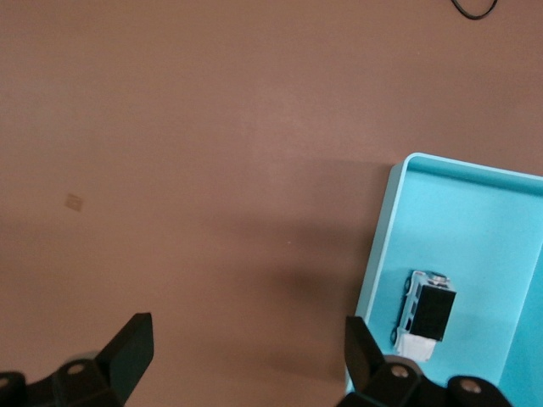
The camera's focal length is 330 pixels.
### Robot, how far forward along the gripper's axis is the white jeep toy near (426, 313) from your fingertips, in m? Leave out the unit.
0.249

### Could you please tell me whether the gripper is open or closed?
The gripper is open, with a wide gap between its two black fingers.

### With respect to the gripper, is the white jeep toy near (426, 313) located on the left or on the right?
right

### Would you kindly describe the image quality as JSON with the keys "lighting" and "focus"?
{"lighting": "indoor light with soft shadows on the surface", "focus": "slightly soft but clear enough to make out the objects"}

### Could you tell me how far to the left or right the turquoise bin near (378, 254) is from the fingers, in m?
right by 0.140

### What's the along-axis gap between the gripper tips and the turquoise bin near (378, 254), in m? Leave out the unit.
0.231

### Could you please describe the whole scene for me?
The camera looks down on a plain brown surface with a light blue tray at the lower right. Inside the tray is a small white toy vehicle with a black panel on its roof. Two black gripper fingers reach in from the bottom edge, and part of a dark cable shows at the top right.

